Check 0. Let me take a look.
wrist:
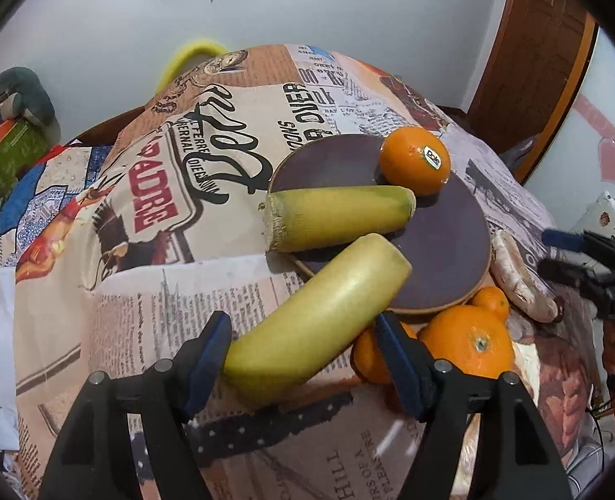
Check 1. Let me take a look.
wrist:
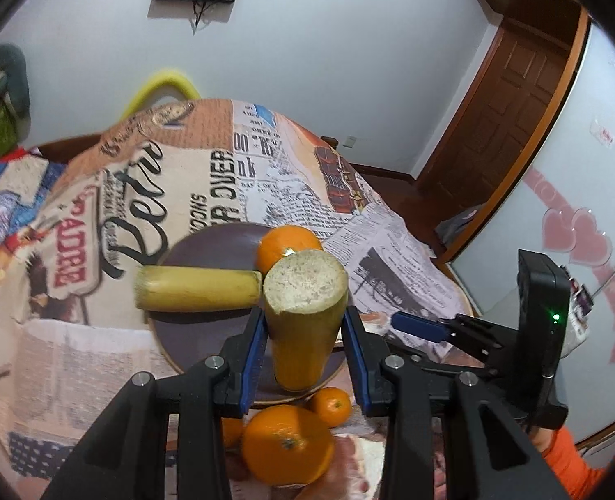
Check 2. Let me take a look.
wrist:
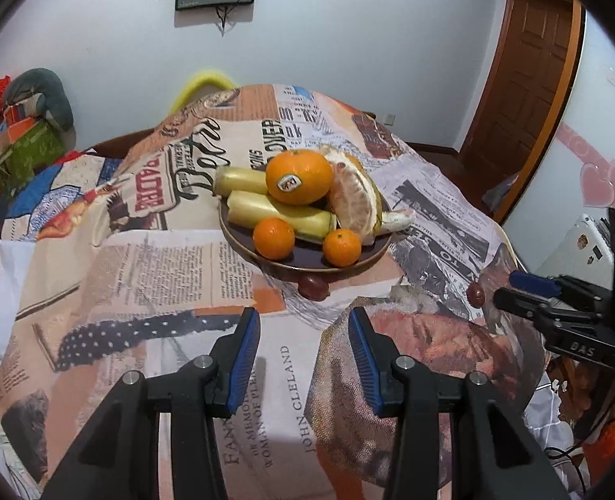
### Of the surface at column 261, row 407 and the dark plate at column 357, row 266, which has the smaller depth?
surface at column 261, row 407

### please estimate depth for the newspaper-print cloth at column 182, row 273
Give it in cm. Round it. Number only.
21

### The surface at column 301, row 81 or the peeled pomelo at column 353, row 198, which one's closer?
peeled pomelo at column 353, row 198

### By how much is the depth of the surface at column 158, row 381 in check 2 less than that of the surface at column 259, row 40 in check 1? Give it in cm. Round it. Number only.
88

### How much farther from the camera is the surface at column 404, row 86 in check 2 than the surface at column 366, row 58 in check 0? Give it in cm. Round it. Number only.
23

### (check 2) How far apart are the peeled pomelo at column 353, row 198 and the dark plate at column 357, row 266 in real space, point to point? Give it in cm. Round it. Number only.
7

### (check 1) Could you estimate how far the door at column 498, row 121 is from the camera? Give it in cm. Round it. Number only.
134

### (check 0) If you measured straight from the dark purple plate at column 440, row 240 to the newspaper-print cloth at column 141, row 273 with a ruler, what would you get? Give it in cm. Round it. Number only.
23

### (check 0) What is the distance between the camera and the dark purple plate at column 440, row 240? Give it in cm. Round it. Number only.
19

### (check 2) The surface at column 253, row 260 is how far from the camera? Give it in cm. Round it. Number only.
23

